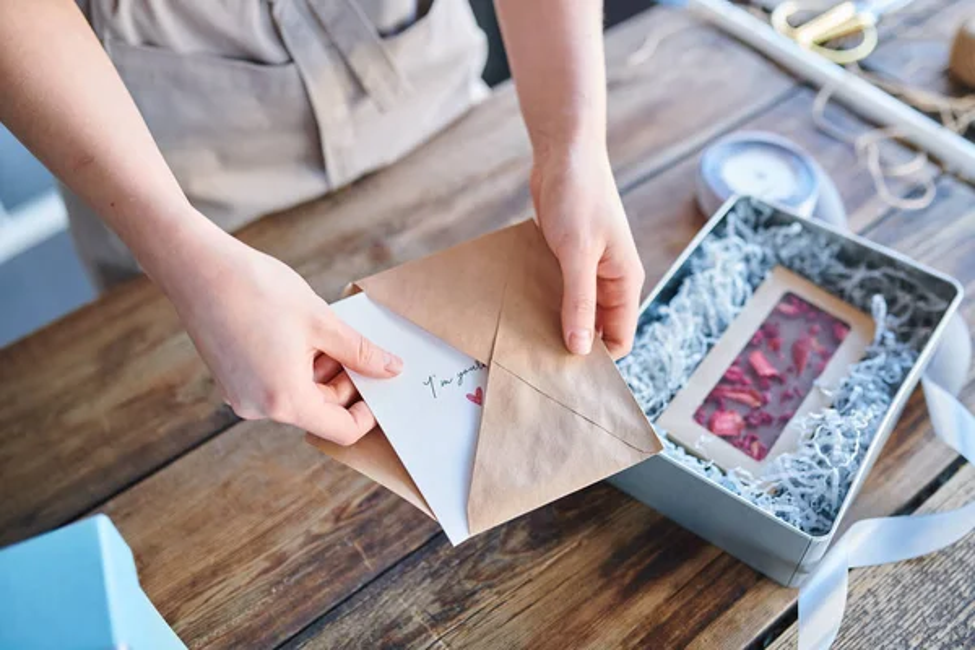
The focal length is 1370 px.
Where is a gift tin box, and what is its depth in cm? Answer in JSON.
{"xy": [733, 509], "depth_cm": 72.8}
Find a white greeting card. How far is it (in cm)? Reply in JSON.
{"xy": [423, 407], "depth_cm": 74.0}
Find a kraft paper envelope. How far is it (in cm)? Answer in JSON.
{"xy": [525, 377], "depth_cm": 74.5}
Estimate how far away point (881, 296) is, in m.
0.840
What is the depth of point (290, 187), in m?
0.928
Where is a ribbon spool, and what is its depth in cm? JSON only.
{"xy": [767, 176], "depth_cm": 92.0}
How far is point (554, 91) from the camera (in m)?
0.803
